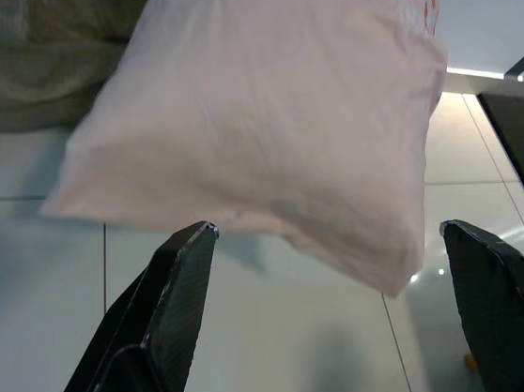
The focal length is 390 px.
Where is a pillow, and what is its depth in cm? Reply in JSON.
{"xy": [273, 112], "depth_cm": 36.4}
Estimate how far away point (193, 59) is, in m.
0.35
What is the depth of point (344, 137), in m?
0.39
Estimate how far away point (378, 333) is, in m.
0.89
